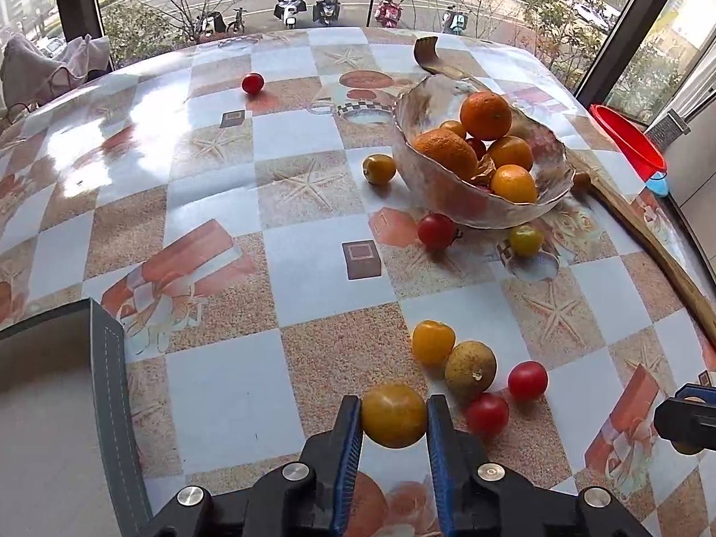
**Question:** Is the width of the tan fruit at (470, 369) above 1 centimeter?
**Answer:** Yes

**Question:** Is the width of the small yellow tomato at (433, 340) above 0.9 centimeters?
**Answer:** Yes

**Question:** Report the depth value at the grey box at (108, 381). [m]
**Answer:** The depth is 0.122 meters.

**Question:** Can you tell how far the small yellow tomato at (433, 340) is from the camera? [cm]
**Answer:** I'd say 16.7 centimeters.

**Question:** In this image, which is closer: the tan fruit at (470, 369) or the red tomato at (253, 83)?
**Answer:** The closer one is the tan fruit.

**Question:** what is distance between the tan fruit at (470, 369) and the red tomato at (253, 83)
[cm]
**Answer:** Close to 28.9 centimeters.

